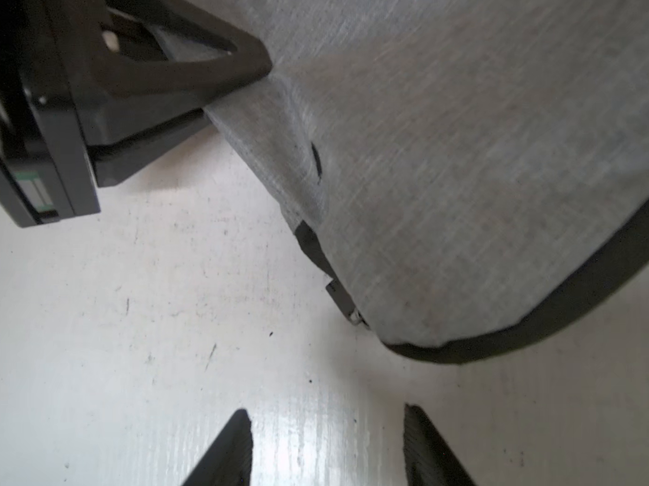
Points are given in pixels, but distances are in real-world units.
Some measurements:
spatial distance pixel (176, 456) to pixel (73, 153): 13.6 cm.
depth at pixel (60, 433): 17.1 cm.
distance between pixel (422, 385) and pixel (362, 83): 11.4 cm.
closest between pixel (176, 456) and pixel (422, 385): Pixel (422, 385).
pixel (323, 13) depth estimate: 13.6 cm.
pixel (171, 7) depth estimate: 12.1 cm.
